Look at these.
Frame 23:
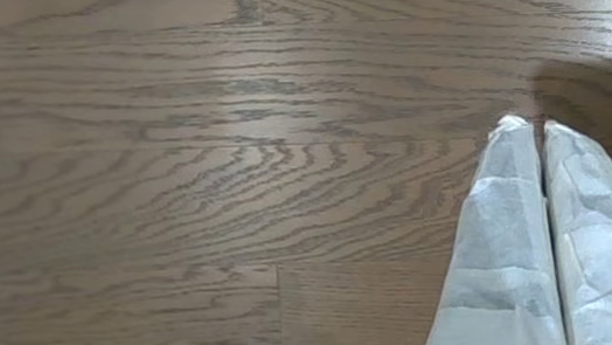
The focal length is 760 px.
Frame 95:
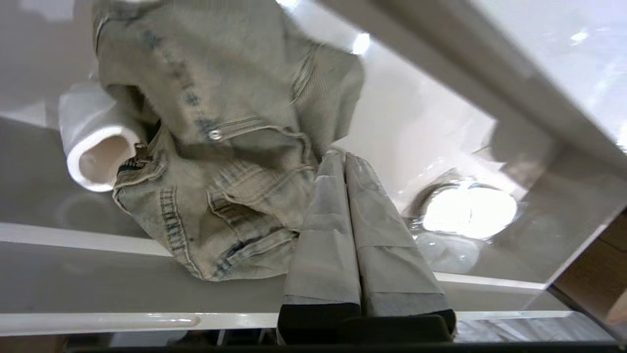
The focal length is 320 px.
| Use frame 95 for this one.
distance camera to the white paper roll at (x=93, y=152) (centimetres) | 26.6 |
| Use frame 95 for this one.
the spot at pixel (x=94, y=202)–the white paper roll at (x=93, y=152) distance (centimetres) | 4.4 |
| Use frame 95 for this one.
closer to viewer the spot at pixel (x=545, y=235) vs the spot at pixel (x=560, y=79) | spot at pixel (x=560, y=79) |
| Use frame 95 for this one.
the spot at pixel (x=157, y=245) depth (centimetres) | 25.6 |
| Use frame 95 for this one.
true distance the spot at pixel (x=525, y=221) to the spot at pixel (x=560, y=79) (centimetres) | 55.9 |
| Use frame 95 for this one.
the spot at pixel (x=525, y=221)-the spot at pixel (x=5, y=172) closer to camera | spot at pixel (x=5, y=172) |
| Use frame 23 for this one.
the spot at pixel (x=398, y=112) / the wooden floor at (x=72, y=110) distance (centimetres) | 36.3 |
